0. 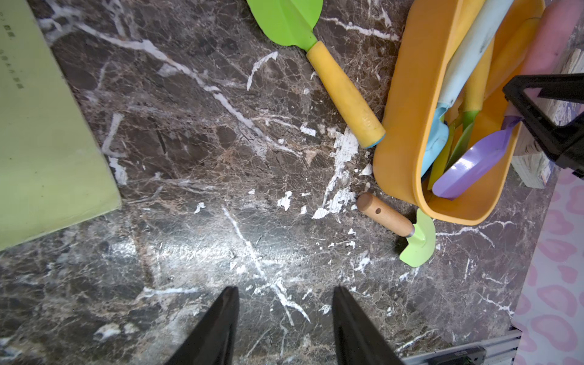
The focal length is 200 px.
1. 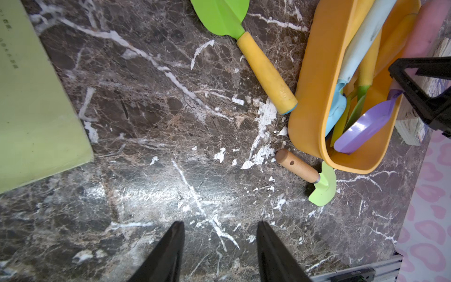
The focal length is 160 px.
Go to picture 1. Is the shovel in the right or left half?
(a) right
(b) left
a
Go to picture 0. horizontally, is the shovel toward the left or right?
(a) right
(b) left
a
